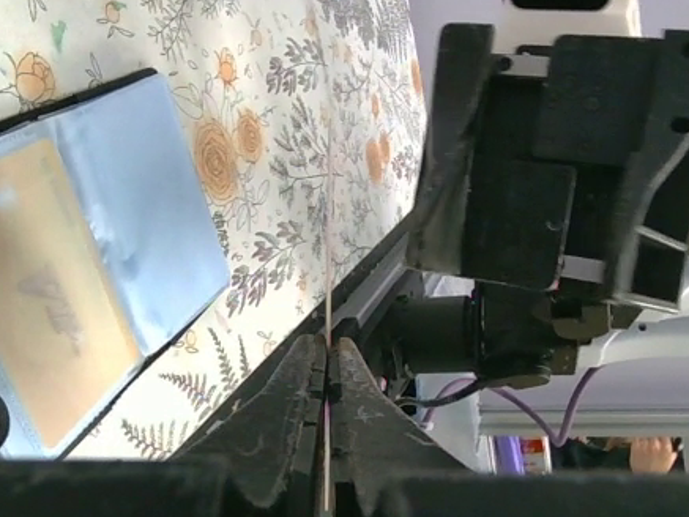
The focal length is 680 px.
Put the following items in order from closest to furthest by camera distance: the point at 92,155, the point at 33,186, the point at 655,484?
1. the point at 655,484
2. the point at 33,186
3. the point at 92,155

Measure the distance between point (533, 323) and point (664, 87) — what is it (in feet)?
0.888

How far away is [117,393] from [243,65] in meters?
0.204

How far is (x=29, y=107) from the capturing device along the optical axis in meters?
0.225

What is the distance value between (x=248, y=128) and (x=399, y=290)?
250mm

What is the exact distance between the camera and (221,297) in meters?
0.329

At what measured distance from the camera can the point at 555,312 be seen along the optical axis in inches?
15.36

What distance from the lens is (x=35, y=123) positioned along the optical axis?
0.705ft

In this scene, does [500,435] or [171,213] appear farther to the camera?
[500,435]

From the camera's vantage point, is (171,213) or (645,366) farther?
(645,366)

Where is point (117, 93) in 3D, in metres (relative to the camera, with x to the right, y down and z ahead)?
(-0.084, -0.061, 0.249)

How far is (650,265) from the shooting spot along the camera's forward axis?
242 mm

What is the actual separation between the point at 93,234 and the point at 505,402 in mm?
751

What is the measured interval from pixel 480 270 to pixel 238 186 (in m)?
0.148

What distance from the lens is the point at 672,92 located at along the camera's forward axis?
233 millimetres

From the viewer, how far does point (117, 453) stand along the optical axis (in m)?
0.249

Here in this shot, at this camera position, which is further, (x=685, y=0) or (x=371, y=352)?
(x=685, y=0)

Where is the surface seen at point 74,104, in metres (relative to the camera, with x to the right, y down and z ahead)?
(-0.096, -0.054, 0.238)

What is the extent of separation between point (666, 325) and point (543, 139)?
0.874 ft

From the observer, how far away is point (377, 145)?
23.27 inches

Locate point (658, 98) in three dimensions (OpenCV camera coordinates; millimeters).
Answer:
(108, -55, 234)

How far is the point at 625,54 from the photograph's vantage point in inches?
9.84

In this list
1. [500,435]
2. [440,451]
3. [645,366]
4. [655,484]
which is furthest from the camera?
[500,435]
